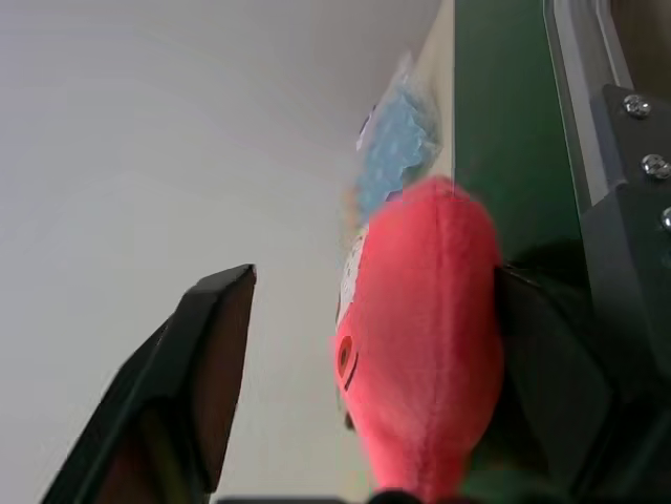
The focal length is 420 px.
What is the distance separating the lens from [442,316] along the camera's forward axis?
92mm

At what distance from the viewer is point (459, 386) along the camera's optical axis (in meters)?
0.09

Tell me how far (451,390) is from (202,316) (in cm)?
5.6

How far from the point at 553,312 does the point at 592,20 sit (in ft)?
0.36

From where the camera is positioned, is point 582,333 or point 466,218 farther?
point 466,218

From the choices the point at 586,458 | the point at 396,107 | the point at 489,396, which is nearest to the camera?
the point at 586,458

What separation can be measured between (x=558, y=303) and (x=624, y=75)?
0.08 meters

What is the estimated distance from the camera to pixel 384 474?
0.10 m

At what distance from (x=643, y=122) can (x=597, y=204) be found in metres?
0.03

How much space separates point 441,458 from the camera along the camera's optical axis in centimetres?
9.1

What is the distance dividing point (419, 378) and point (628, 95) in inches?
3.75

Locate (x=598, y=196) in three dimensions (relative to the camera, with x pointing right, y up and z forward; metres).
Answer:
(0.063, 0.013, 0.099)

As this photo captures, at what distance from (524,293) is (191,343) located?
0.219 feet

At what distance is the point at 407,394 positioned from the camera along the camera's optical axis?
0.315ft

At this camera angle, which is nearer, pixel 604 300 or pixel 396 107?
pixel 604 300

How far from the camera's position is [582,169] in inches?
4.27

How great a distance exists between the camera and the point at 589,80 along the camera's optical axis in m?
0.12

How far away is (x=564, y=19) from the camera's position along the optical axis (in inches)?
5.32

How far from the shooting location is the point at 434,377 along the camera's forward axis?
0.303ft

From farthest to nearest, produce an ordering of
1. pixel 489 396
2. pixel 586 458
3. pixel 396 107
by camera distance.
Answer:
pixel 396 107 > pixel 489 396 > pixel 586 458

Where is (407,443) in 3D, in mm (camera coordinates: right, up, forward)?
(16, -44, 94)

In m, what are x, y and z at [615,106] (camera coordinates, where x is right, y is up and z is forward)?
(0.074, 0.038, 0.109)
